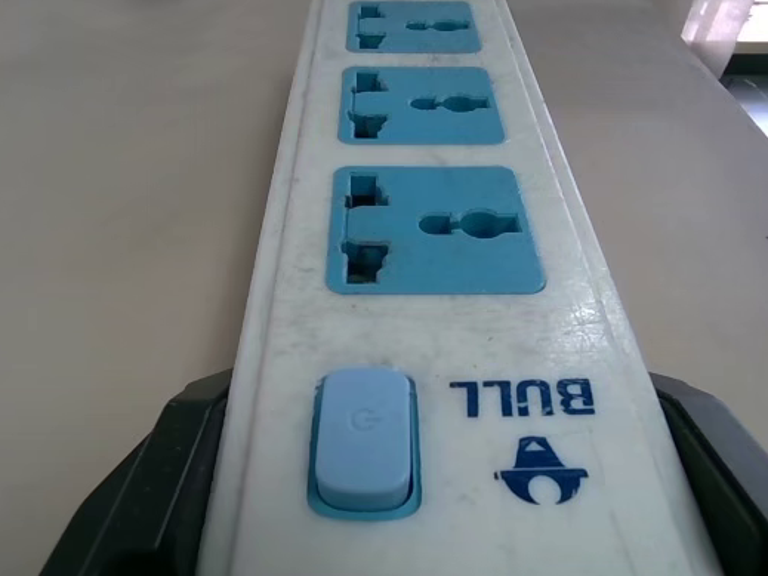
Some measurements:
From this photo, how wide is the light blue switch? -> 1.1 cm
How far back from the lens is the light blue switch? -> 6.6 cm
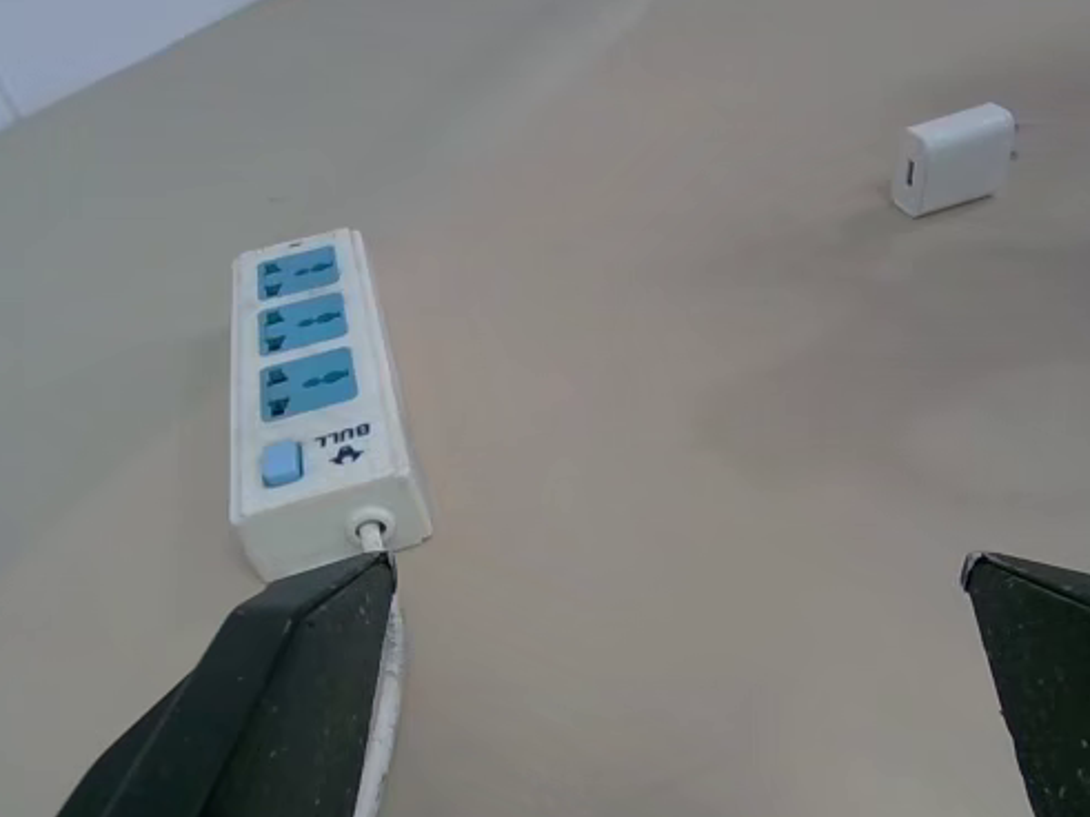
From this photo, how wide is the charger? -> 3.7 cm
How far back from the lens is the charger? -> 36.2 cm
